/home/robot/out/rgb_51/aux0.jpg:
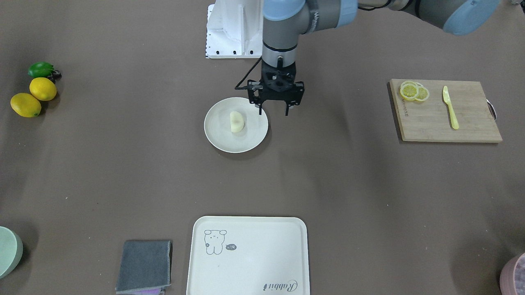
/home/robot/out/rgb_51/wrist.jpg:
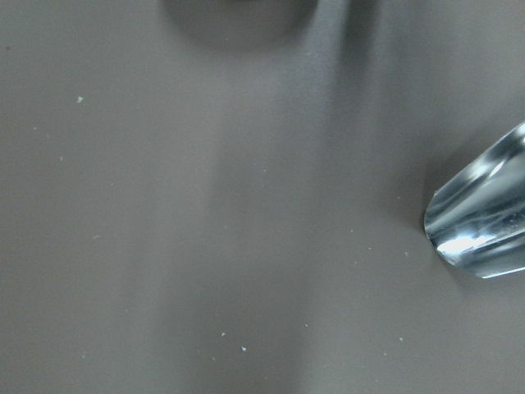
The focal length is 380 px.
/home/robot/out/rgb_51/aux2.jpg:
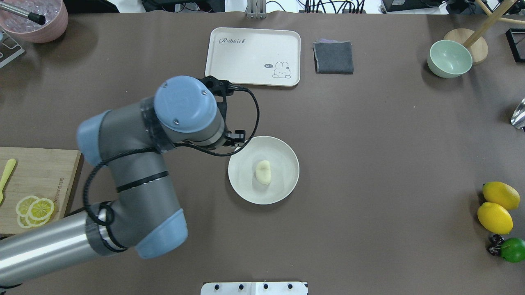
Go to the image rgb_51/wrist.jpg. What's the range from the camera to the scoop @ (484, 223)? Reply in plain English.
269 millimeters, roughly.

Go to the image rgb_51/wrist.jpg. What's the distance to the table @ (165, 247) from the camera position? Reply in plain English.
It's about 306 millimeters away.

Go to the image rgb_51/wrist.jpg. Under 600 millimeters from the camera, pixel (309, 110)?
Yes.

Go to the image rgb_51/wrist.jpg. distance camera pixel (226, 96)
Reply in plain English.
Its depth is about 312 millimeters.

